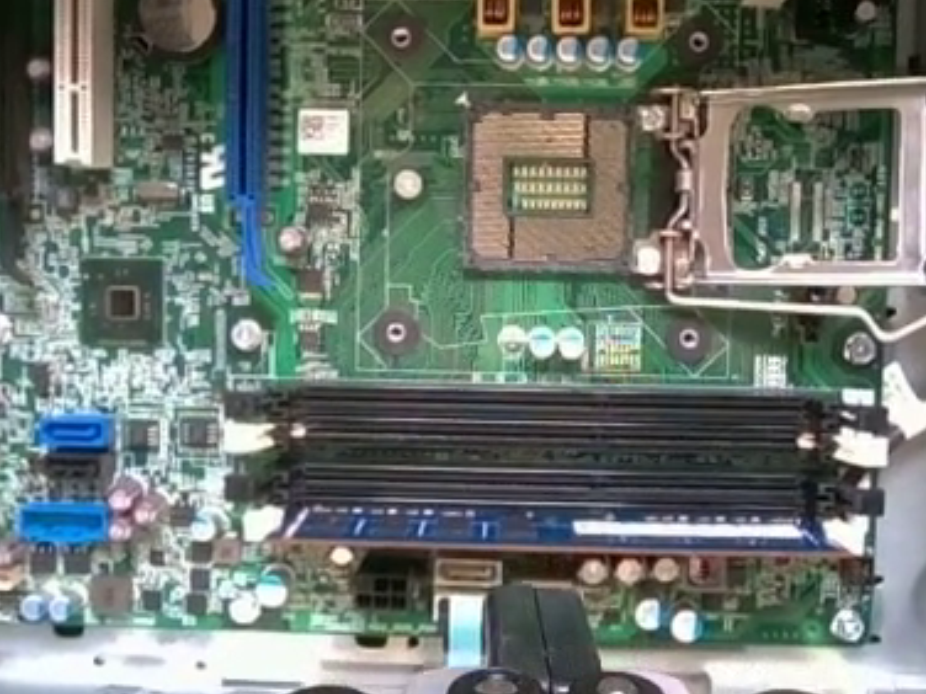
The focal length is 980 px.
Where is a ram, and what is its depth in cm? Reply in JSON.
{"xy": [555, 522], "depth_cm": 23.6}
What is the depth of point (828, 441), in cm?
23.7
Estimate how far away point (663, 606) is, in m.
0.245
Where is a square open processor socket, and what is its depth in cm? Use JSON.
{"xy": [543, 190], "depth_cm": 24.7}
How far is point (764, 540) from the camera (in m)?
0.225
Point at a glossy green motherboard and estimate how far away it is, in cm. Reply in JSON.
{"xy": [417, 232], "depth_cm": 25.0}
